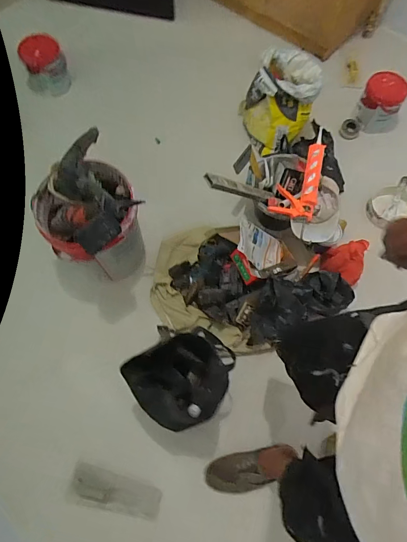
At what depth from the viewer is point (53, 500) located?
112.7cm

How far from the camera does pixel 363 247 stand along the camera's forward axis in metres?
1.22

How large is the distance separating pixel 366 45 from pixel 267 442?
214.6cm

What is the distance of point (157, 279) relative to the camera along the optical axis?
1.30 meters

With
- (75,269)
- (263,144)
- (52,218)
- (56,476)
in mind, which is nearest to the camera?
(52,218)

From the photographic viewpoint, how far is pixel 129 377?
0.91 metres

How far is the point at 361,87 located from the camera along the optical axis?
185.4 cm

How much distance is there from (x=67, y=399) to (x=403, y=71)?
2549 millimetres

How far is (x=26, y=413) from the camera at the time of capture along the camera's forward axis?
1.24 meters

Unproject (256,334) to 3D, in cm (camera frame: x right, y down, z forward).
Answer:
(18.8, 22.4, 120.7)

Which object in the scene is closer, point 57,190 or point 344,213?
point 57,190

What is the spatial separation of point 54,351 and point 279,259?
3.077ft

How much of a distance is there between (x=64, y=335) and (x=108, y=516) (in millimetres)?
636

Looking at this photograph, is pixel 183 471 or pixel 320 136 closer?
pixel 183 471

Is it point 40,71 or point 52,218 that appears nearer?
point 52,218

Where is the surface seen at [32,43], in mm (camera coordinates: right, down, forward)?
(-753, -1004, 1505)

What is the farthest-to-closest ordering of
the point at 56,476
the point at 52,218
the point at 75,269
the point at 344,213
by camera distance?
the point at 344,213 → the point at 75,269 → the point at 56,476 → the point at 52,218

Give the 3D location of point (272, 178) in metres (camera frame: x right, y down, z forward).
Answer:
(0.266, -0.357, 1.311)

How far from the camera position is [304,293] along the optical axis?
1.22m

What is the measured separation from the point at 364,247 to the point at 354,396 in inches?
38.67

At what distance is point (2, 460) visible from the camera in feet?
3.81

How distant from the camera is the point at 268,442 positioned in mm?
1168

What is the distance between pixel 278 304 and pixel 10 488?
108.8 centimetres
